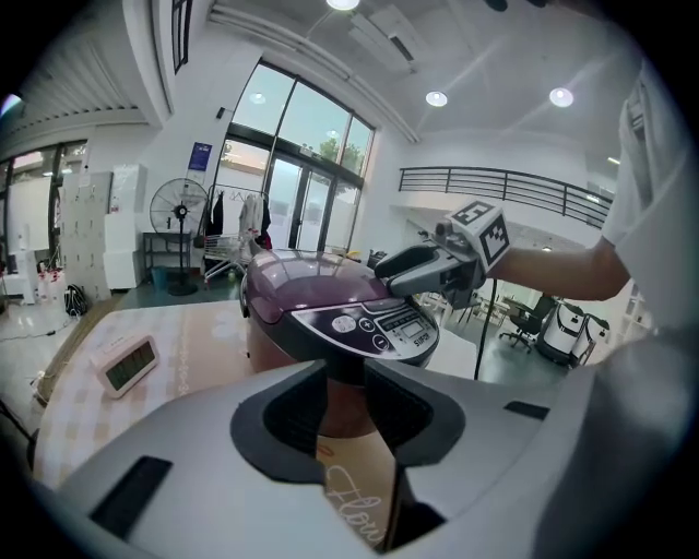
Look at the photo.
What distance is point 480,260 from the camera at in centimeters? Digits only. 18
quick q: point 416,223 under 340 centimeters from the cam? No
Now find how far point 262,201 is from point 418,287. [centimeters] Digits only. 296
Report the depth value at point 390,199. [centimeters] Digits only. 468
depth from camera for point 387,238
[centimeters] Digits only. 523
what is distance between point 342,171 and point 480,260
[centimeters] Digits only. 437
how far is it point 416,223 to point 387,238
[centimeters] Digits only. 135
